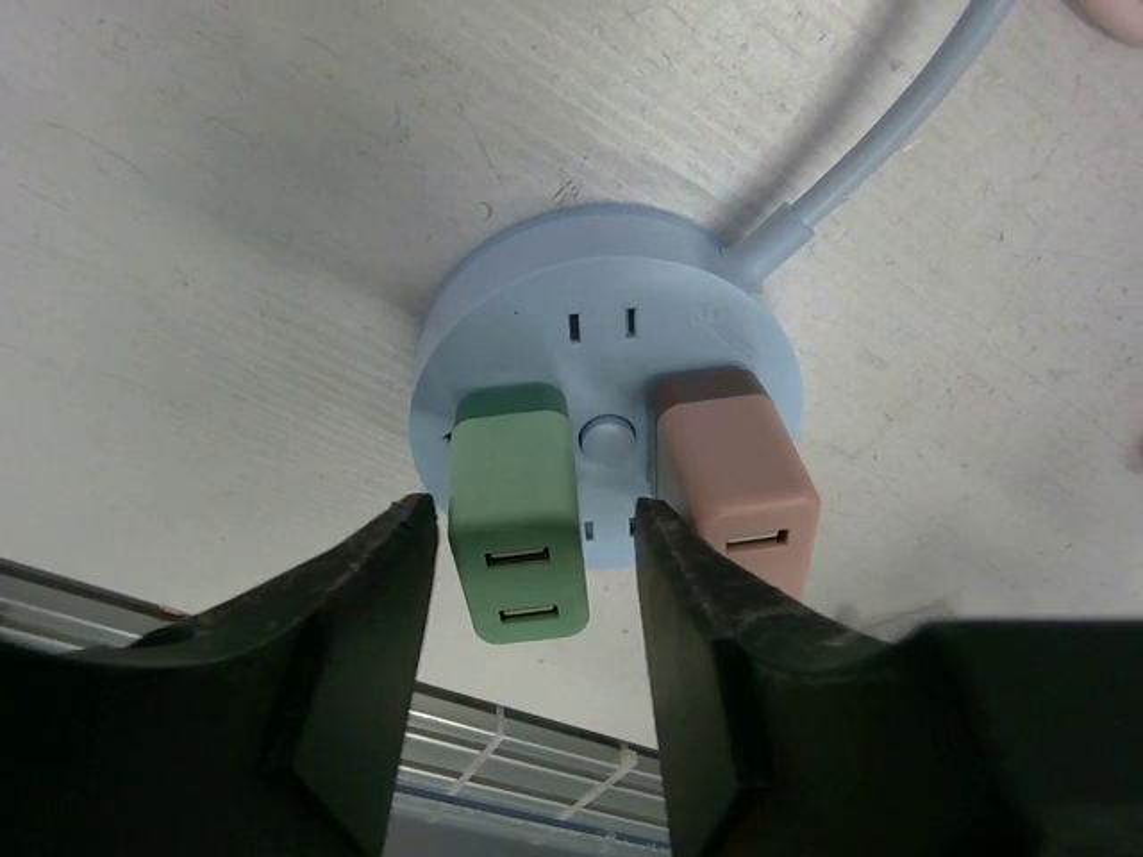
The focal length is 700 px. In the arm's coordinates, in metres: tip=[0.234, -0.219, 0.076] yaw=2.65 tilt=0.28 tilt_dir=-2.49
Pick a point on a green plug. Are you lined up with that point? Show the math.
Green plug: pixel (513, 504)
Going straight down, the gripper lands at: (532, 513)
Gap right in the image ≈ -0.004 m
Gap up in the image ≈ 0.010 m
Image right, in the arm's axes = (cos(yaw), sin(yaw)) = (cos(2.65), sin(2.65)) = (-0.882, 0.472)
Image up, in the arm's axes = (-sin(yaw), cos(yaw)) = (-0.472, -0.882)
Move = gap right × image right + gap up × image up = -0.004 × (-0.882, 0.472) + 0.010 × (-0.472, -0.882) = (-0.001, -0.011) m
Goal = tip + move = (0.234, -0.219) + (-0.001, -0.011) = (0.233, -0.230) m
Distance to move = √((-0.001)² + (-0.011)²) = 0.011 m
Lined up (within 0.02 m)? 0.011 < 0.02, so yes
